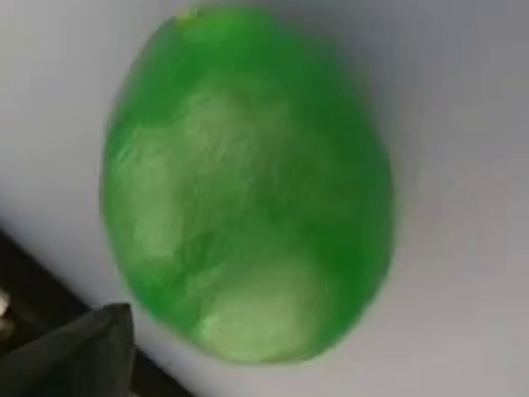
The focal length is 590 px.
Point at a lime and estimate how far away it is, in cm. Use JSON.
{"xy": [246, 181], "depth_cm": 11.1}
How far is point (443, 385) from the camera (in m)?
0.217
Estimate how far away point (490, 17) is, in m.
0.131
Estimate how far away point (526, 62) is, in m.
0.135
